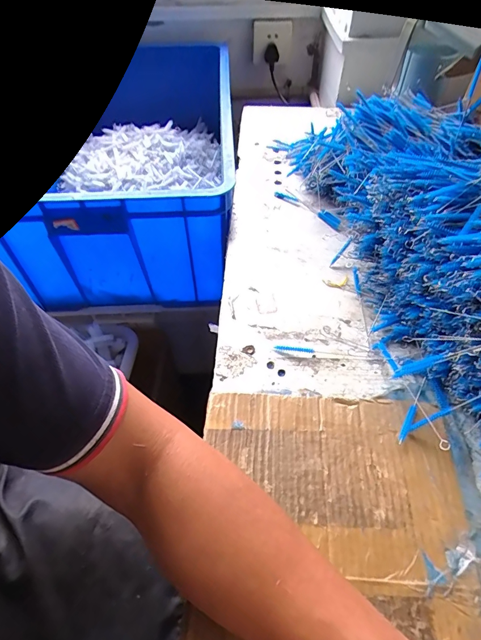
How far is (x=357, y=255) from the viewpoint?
1.580 ft

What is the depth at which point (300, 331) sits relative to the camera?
0.448m

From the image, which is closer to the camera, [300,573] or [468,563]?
[300,573]

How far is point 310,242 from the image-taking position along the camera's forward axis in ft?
1.789

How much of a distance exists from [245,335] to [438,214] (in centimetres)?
23.2

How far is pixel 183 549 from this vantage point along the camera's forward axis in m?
0.259

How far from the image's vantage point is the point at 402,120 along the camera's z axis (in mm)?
548

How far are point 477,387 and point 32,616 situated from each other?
450 mm

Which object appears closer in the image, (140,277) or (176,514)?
(176,514)

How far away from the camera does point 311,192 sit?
611mm

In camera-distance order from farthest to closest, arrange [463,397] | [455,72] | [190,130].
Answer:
1. [190,130]
2. [455,72]
3. [463,397]

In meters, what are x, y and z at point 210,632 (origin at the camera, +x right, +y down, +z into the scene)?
(-0.022, 0.222, 0.276)

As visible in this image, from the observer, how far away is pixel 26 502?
39.1 centimetres

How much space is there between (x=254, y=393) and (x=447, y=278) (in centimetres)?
20.8

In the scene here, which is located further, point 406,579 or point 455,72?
point 455,72

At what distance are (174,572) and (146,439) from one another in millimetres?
89

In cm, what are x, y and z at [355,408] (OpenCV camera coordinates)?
(11.3, 8.7, 38.4)

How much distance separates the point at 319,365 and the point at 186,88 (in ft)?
3.177

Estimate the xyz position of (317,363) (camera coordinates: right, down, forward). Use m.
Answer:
(0.084, 0.047, 0.422)

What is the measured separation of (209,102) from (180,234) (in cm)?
62.1

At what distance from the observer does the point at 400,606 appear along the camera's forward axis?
0.286m

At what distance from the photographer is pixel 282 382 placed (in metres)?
0.406

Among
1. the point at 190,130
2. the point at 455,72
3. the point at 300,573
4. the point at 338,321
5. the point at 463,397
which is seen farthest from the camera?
the point at 190,130
